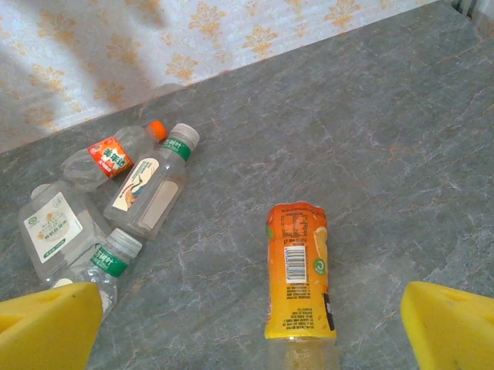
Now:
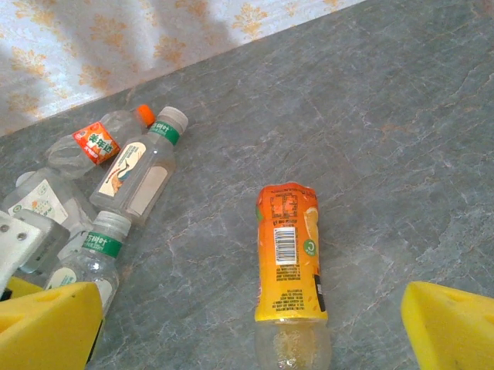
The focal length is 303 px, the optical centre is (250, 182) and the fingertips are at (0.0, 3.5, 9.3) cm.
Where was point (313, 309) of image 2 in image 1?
[323, 328]
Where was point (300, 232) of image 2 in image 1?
[310, 251]
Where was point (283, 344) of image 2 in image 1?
[294, 362]
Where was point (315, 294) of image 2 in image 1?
[324, 313]
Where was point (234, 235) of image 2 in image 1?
[243, 251]
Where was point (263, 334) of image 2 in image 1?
[273, 352]
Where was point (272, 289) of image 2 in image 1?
[283, 307]
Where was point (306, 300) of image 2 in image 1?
[316, 319]
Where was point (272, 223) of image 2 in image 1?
[282, 241]
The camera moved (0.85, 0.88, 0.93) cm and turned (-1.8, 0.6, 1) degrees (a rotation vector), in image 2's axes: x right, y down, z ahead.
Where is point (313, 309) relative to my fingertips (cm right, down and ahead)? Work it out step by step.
In image 1: (323, 328)
Lens distortion: small
Without the rotation = (323, 328) rotated by (1.8, -0.6, -1) degrees = (321, 315)
Disparity in x = 321 - 313 = 8 px, too small to triangulate
Estimated depth ≈ 24.2 cm
Right of the camera = (x - centre x) × depth / focal length = (313 - 250) × 24.2 / 303 = 5.0 cm
Down from the camera = (y - centre y) × depth / focal length = (309 - 182) × 24.2 / 303 = 10.1 cm
Offset = (right, down, depth) - fingertips = (5.0, 10.1, 24.2) - (0.0, 3.5, 9.3) = (5.0, 6.6, 14.9) cm
Would the fingertips close on that exact spot? no
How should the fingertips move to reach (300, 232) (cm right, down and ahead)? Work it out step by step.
In image 1: (310, 251)
Lens distortion: small
Without the rotation = (310, 251) rotated by (1.8, -0.6, -1) degrees = (307, 240)
Disparity in y = 240 - 232 = 8 px, too small to triangulate
Estimated depth ≈ 27.2 cm
Right of the camera = (x - centre x) × depth / focal length = (300 - 250) × 27.2 / 303 = 4.5 cm
Down from the camera = (y - centre y) × depth / focal length = (232 - 182) × 27.2 / 303 = 4.5 cm
Offset = (right, down, depth) - fingertips = (4.5, 4.5, 27.2) - (0.0, 3.5, 9.3) = (4.5, 1.0, 17.9) cm
Would the fingertips close on that exact spot? no
